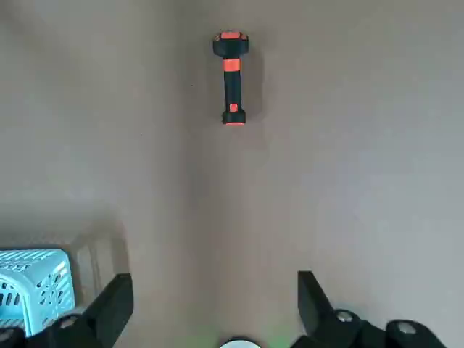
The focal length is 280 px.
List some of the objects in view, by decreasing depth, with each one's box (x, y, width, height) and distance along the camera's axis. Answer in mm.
light blue plastic basket: [0, 249, 75, 87], 555 mm
black and orange flashlight: [213, 31, 36, 94], 513 mm

